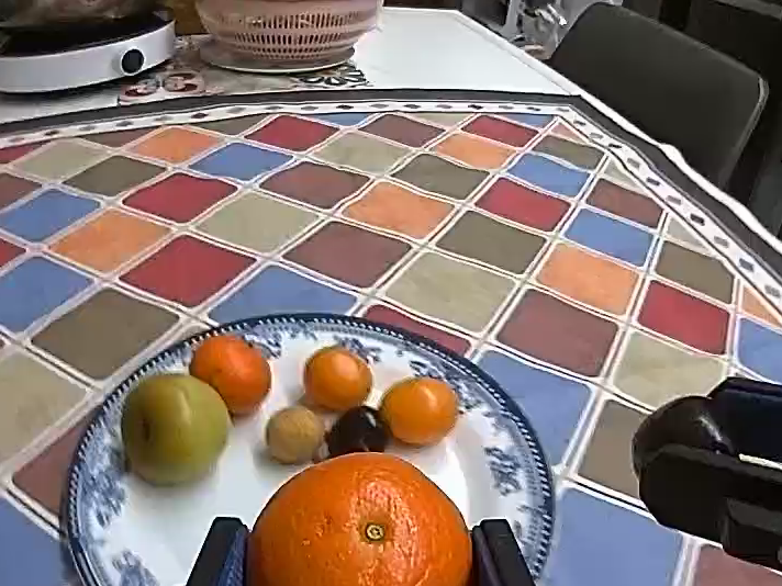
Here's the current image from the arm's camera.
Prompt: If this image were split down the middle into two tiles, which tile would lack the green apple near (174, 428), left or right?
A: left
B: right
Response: B

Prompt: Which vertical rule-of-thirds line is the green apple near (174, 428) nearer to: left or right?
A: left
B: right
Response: A

